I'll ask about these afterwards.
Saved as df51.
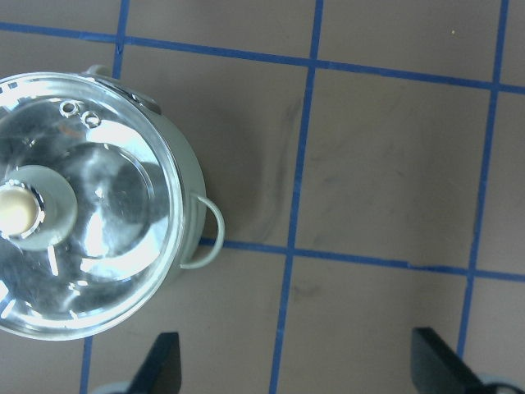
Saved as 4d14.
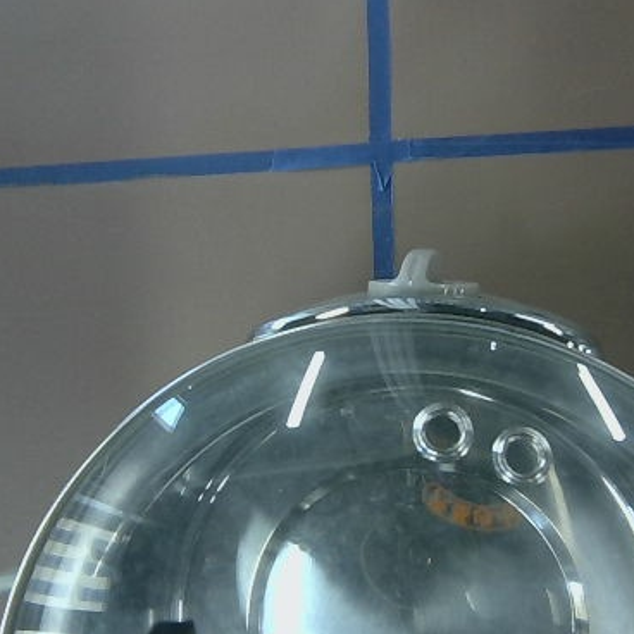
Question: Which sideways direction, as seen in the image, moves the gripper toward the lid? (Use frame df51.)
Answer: Left

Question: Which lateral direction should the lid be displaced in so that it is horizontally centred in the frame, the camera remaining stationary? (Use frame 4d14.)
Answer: Left

